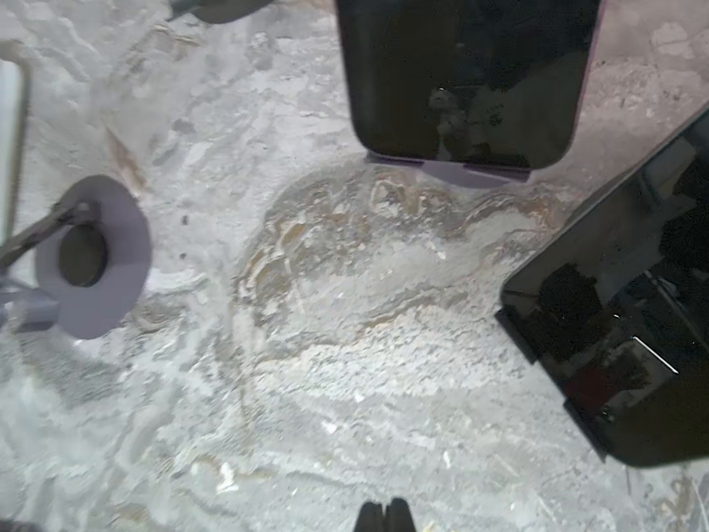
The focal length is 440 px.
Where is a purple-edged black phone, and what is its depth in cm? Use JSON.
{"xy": [469, 21], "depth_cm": 11.5}
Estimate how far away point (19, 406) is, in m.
0.257
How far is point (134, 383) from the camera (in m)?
0.233
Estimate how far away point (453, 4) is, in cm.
11.3
